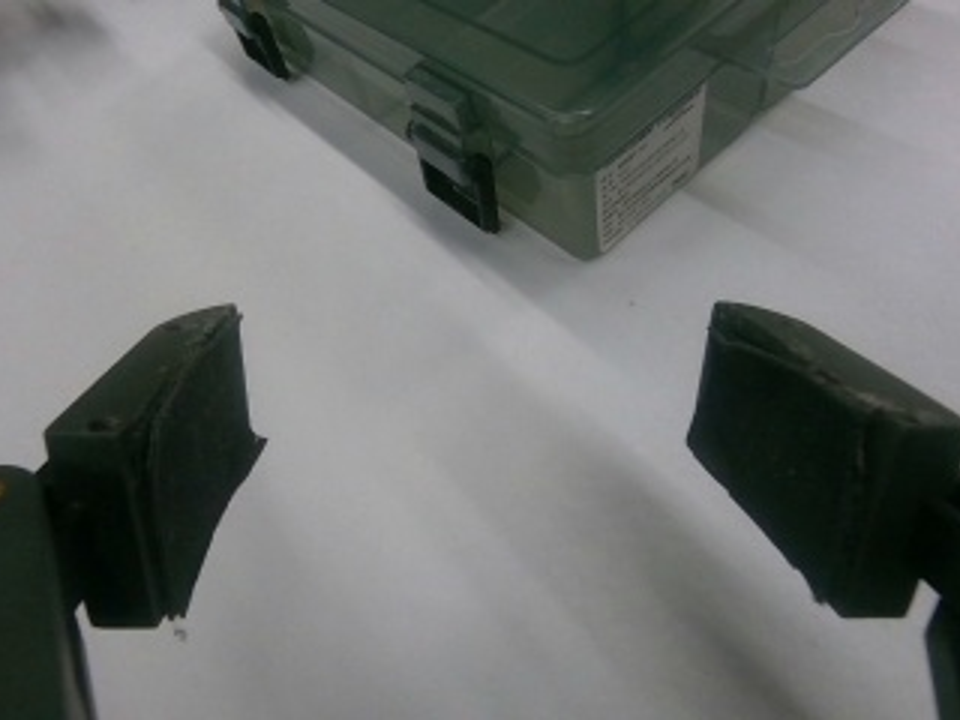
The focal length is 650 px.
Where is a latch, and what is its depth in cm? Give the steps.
Pixel: (445, 136)
Opposite edges: (424, 67), (471, 219)
Size in the image = sqrt((471 - 424)^2 + (219 - 67)^2) = 159 px
True size ≈ 3.9 cm
Distance = focal length * true size / size in the image = 650 * 3.9 / 159 = 15.9 cm
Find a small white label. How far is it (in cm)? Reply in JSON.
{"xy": [652, 169], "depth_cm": 15.1}
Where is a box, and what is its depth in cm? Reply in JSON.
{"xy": [565, 103], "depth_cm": 12.9}
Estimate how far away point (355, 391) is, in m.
0.159
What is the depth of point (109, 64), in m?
0.289
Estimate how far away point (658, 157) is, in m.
0.150
